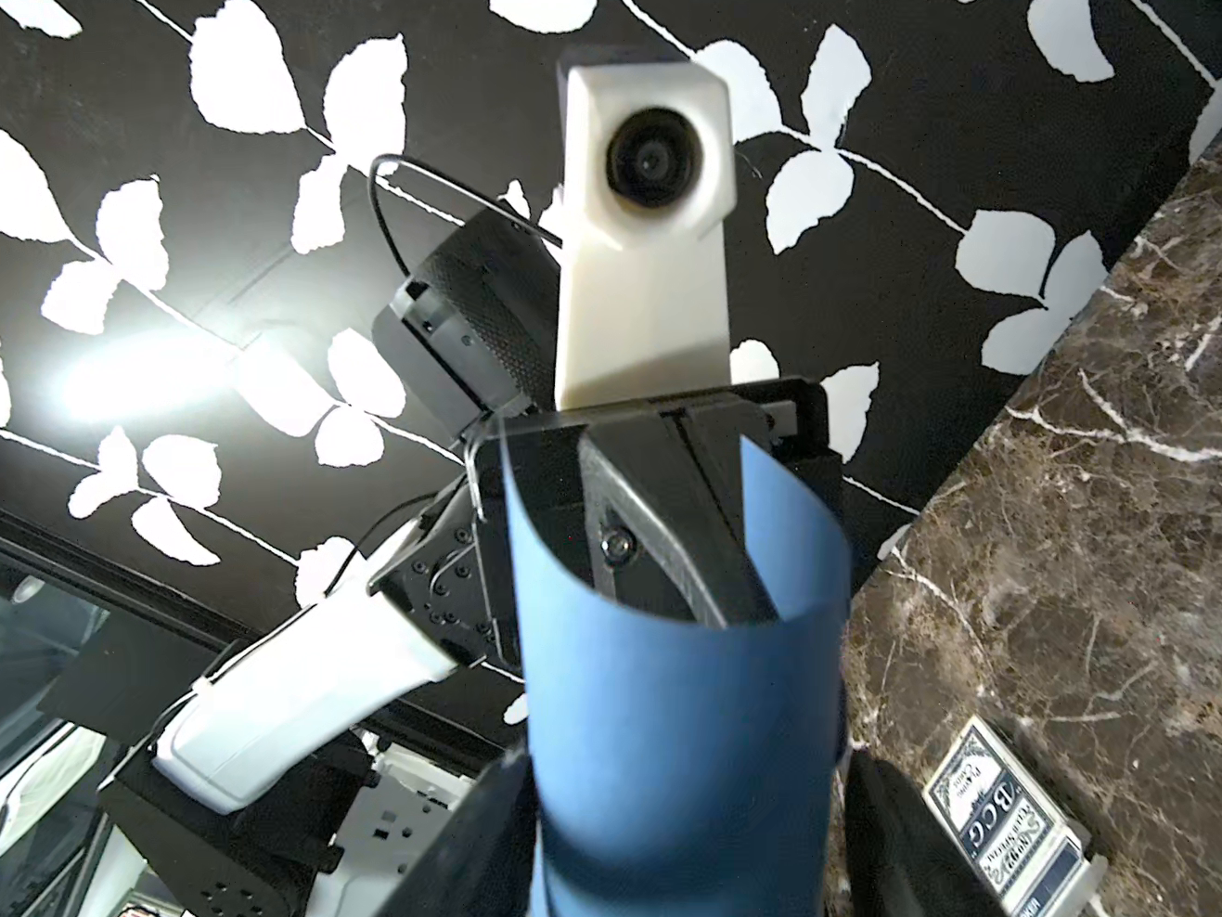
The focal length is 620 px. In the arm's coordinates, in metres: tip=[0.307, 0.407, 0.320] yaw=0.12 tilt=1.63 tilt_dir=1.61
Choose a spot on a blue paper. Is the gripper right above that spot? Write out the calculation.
Blue paper: at (723, 784)
Going straight down, the gripper lands: below the image
Error right in the image ≈ 0.017 m
Error up in the image ≈ -0.016 m (measured parallel to the ground, though from here the point appears above the landing spot)
Image right, in the arm's axes = (cos(yaw), sin(yaw)) = (cos(0.12), sin(0.12)) = (0.993, 0.120)
Image up, in the arm's axes = (-sin(yaw), cos(yaw)) = (-0.120, 0.993)
Move = error right · image right + error up · image up = 0.017 · (0.993, 0.120) + (-0.016) · (-0.120, 0.993) = (0.019, -0.014) m
Target = tip + move = (0.307, 0.407) + (0.019, -0.014) = (0.326, 0.393) m
Length of the move = √(0.019² + (-0.014)²) = 0.024 m
Lined up (within 0.02 m)? 0.024 ≥ 0.02, so no
